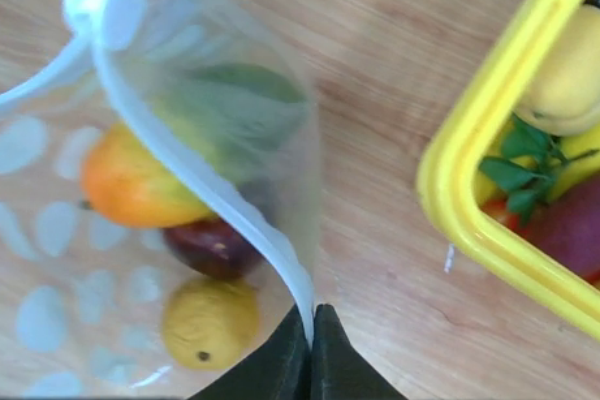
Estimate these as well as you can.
The round yellow fruit at pixel (211,315) less wide than 3 cm? no
What is the distance between the camera and the round yellow fruit at pixel (211,315)? (Unit: cm) Just the number. 30.1
